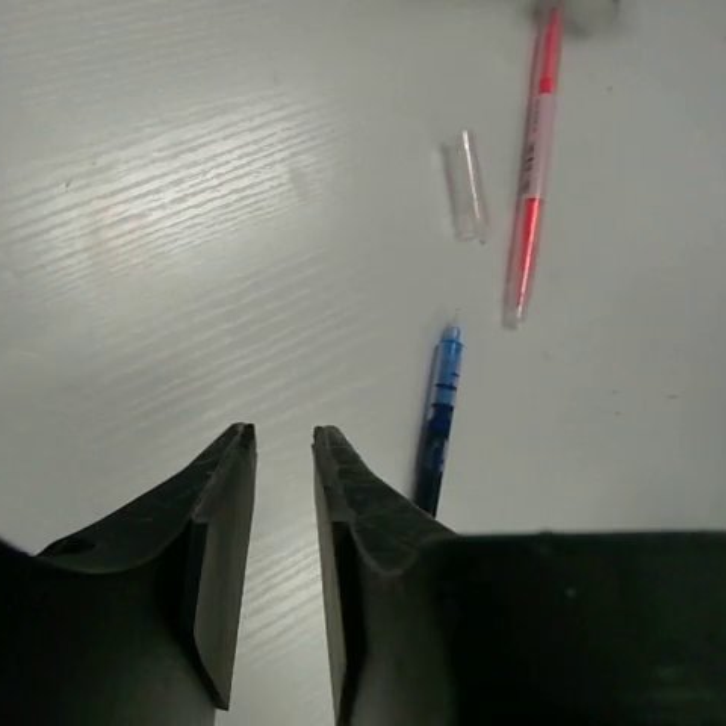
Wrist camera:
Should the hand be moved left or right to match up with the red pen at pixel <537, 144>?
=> Right
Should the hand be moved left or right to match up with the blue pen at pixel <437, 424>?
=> Right
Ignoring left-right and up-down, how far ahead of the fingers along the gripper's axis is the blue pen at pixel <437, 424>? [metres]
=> 0.046 m
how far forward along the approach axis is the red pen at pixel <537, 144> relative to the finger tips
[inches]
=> 6.0 in
